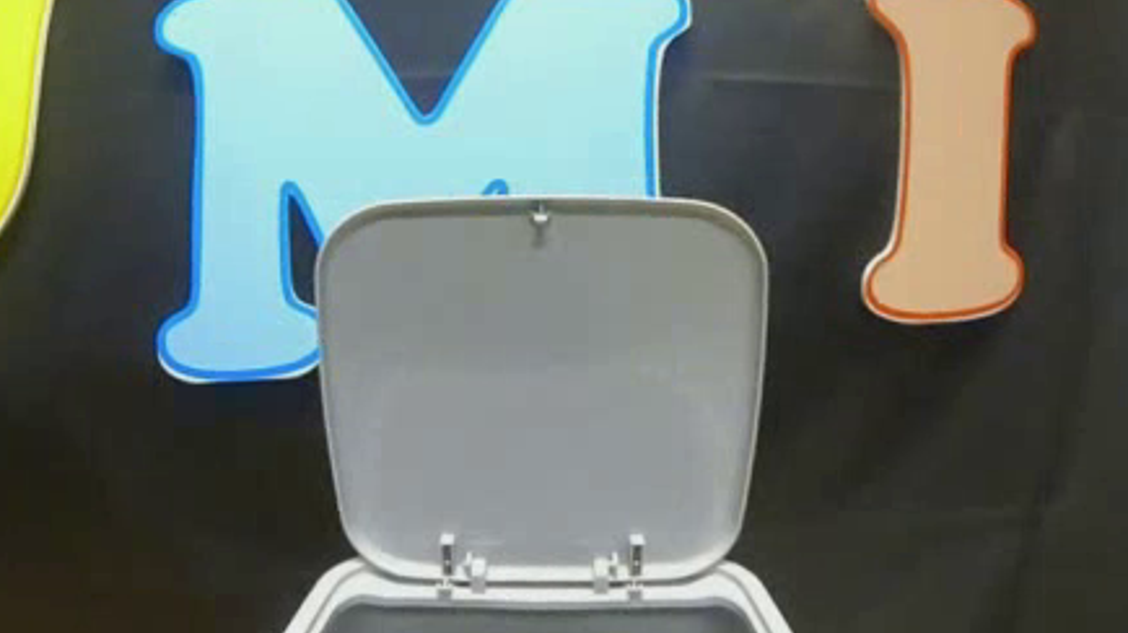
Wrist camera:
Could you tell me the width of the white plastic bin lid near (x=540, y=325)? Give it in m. 0.188 m
